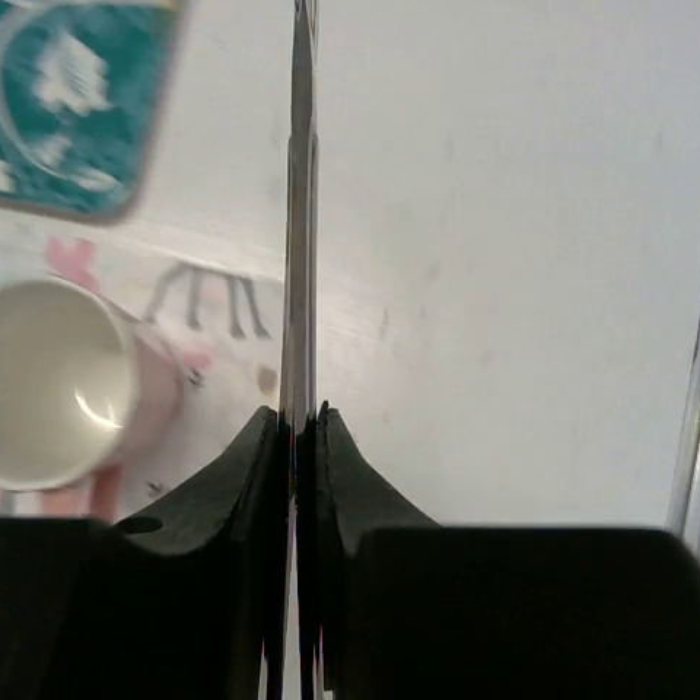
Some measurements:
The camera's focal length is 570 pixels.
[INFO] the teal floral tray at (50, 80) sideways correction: 6.3 in to the left
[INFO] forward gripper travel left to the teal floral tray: 10.3 in
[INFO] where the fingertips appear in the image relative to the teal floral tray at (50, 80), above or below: below
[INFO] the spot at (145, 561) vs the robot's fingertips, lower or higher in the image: lower
